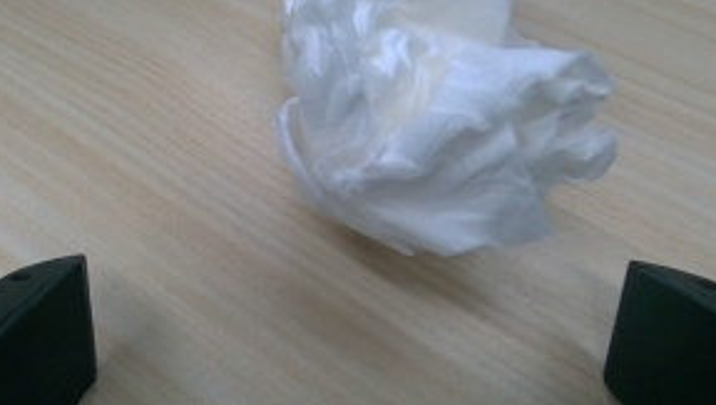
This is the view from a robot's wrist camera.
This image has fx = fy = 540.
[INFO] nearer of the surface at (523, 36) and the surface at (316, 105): The surface at (316, 105).
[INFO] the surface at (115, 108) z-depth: 12.2 cm.
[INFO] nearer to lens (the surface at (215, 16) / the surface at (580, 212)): The surface at (580, 212).
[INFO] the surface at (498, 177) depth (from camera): 7.9 cm.
